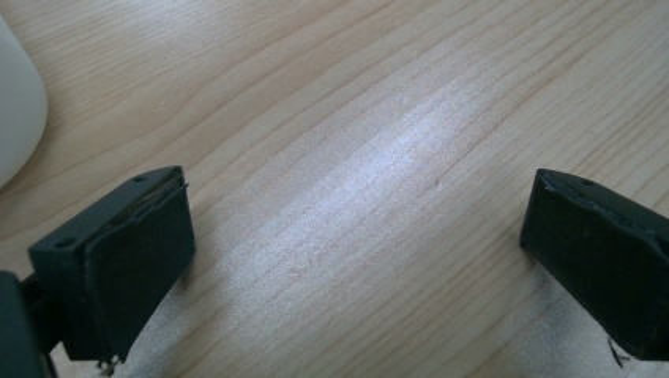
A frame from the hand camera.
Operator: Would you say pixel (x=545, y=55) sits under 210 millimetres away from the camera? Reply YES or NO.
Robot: YES
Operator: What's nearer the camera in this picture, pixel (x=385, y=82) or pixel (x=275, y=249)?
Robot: Pixel (x=275, y=249)
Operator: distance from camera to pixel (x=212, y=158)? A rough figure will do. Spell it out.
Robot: One hundred seven millimetres
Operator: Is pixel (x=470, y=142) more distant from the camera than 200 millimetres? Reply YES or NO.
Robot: NO
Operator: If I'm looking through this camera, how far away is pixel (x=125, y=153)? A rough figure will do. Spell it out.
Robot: One hundred six millimetres
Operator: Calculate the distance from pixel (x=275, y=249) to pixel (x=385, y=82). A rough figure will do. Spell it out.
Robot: Sixty-eight millimetres
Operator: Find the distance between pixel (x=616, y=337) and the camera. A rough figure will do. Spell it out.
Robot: Sixty-three millimetres
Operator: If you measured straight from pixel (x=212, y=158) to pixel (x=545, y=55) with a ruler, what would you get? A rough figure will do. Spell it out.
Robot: One hundred twenty-four millimetres
